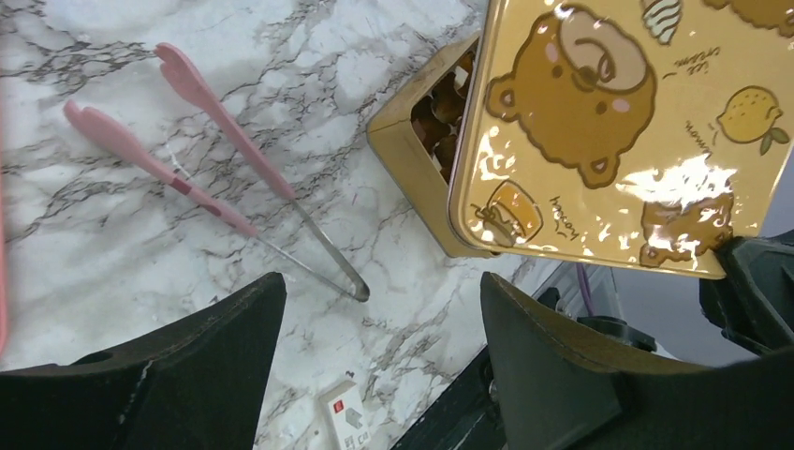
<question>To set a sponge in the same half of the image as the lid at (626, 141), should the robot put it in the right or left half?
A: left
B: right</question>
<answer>B</answer>
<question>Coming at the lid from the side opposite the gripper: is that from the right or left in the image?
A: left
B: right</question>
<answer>B</answer>
